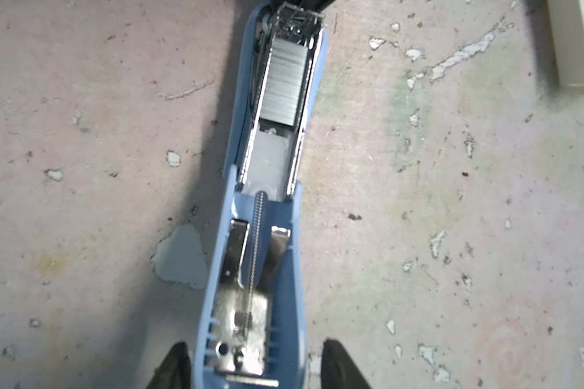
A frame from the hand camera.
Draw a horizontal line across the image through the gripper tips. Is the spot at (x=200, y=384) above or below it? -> below
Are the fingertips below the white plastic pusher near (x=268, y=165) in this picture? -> yes
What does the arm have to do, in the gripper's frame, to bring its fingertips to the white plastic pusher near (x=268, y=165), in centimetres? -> 0.5 cm to the right, 3.7 cm up and 3.2 cm forward
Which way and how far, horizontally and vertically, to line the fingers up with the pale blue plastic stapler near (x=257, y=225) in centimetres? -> 0.2 cm to the right and 2.5 cm up
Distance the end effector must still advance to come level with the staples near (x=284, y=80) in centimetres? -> about 4.4 cm
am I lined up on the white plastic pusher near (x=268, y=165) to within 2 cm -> no
